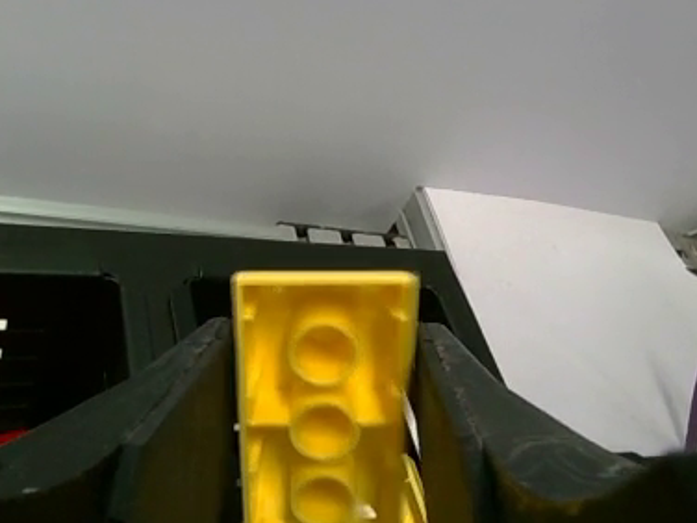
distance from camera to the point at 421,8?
Along the camera's viewing axis, the point at 421,8 is 36.1 centimeters out.
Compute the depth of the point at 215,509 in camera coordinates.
The point at 215,509 lies at roughly 13.0 centimeters from the camera.
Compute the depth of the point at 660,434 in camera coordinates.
The photo places the point at 660,434 at a depth of 41.3 centimeters.
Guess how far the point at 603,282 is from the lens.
From the lens, the point at 603,282 is about 48.7 centimeters away.
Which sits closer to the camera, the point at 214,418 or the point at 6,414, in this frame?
Between the point at 214,418 and the point at 6,414, the one closer to the camera is the point at 214,418.
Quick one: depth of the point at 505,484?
The distance between the camera and the point at 505,484 comes out to 6.7 centimeters.
